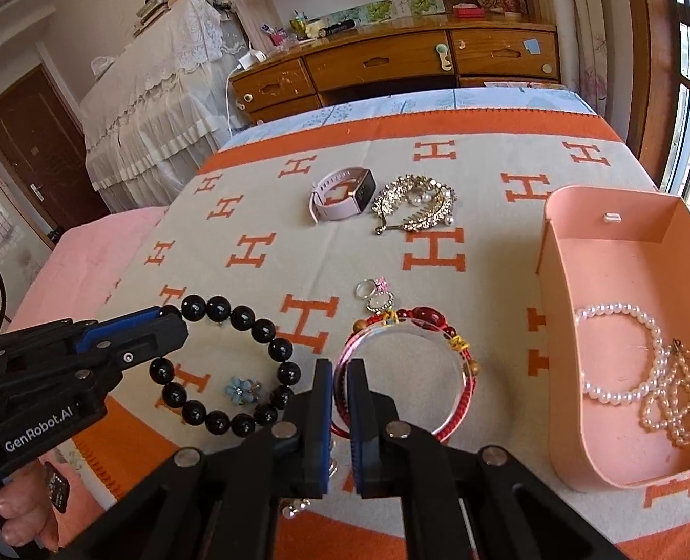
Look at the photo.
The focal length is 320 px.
Which is closer: the point at (180, 274), the point at (502, 395)?
Answer:
The point at (502, 395).
What distance is the point at (139, 221) from the camera at?
Answer:
About 83.2 centimetres.
How far from the point at (502, 395) is the point at (139, 221)?
Answer:
About 103.9 centimetres.
Find the depth of the point at (383, 182).
Answer:
About 30.0 centimetres.
